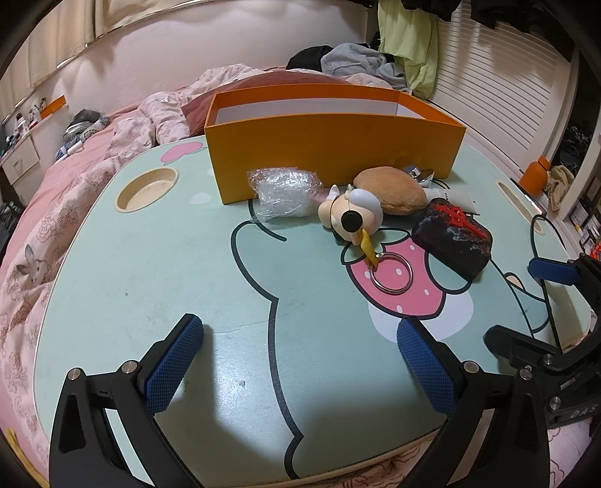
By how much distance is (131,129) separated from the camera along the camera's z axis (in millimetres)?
438

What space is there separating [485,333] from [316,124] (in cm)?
17.9

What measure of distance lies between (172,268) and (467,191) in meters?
0.293

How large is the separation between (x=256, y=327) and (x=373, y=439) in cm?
8.3

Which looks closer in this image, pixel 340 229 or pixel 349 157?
pixel 340 229

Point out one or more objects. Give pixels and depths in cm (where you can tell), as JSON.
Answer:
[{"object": "white tube", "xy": [456, 197], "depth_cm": 16.9}, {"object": "doll keychain", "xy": [353, 218], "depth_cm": 12.7}, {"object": "dark mahjong-tile block", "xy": [453, 235], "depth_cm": 12.6}, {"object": "orange box", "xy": [331, 150], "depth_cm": 16.1}, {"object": "metal ring", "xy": [391, 276]}, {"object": "pink floral quilt", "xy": [56, 233]}]

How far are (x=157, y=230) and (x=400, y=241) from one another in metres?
0.186

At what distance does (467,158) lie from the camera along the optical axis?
0.264 meters

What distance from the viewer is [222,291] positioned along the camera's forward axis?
5.03 inches

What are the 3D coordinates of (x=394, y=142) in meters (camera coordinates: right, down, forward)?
(0.079, -0.090, 0.164)

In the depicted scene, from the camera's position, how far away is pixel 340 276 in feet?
0.442

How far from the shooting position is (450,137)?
0.168m

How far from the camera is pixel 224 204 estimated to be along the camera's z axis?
0.581 ft

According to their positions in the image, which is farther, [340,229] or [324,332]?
[340,229]

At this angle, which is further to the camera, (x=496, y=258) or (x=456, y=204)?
(x=456, y=204)

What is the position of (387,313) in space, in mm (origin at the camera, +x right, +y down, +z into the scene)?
(49, 34, 119)

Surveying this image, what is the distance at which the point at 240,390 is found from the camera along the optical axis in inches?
3.66

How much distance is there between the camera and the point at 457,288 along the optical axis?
0.127 meters
